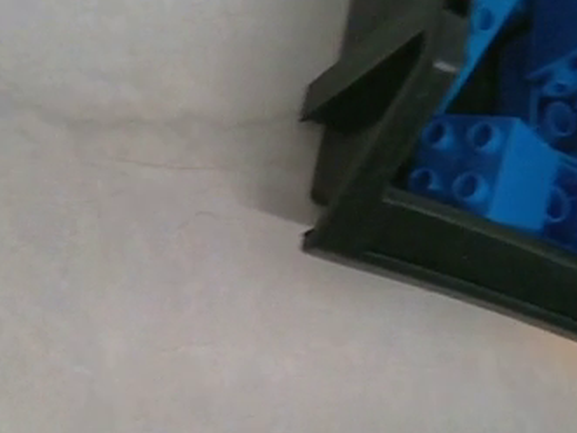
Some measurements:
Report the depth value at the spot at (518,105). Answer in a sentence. From where the picture was taken, the spot at (518,105) is about 10.3 inches away.
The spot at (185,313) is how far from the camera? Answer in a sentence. In camera coordinates, the spot at (185,313) has a depth of 8.2 inches.
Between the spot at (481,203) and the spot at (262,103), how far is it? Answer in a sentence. The spot at (262,103) and the spot at (481,203) sit about 3.1 inches from each other.
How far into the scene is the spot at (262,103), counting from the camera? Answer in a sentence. The spot at (262,103) has a depth from the camera of 9.3 inches.
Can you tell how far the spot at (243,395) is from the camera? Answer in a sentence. Seen from the camera, the spot at (243,395) lies at a depth of 8.3 inches.
